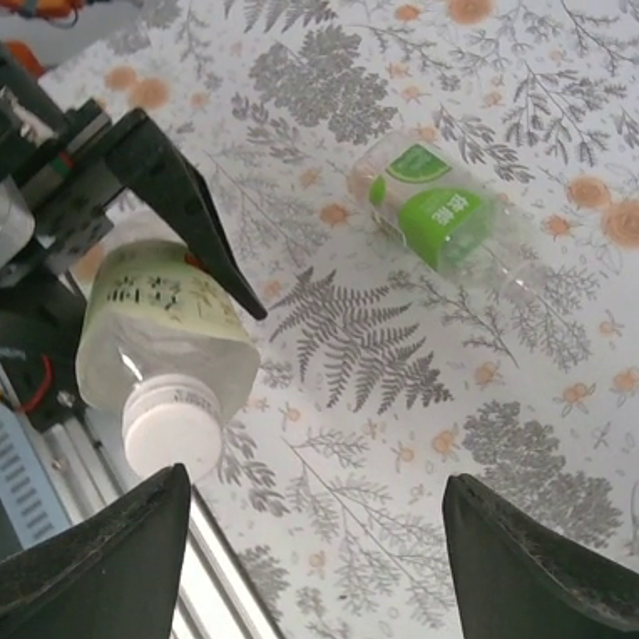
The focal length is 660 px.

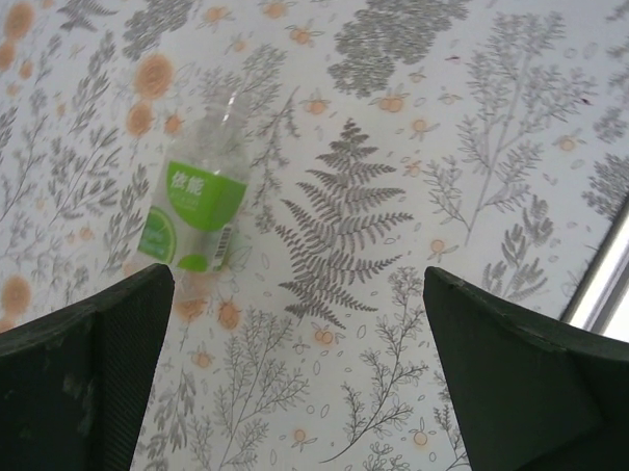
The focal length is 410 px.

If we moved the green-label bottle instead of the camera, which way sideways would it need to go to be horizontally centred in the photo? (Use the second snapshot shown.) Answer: right
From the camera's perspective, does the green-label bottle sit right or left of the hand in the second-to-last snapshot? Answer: right
